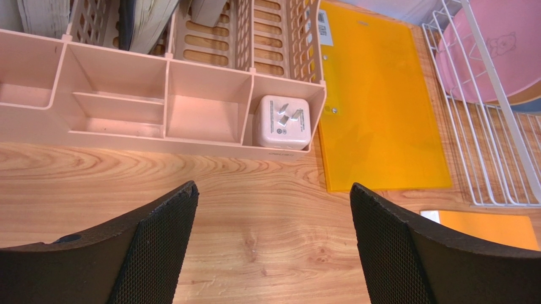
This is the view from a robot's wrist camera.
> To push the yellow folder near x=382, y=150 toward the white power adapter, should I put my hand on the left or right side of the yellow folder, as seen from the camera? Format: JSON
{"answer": "right"}
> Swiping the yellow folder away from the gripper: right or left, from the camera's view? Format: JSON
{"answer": "right"}
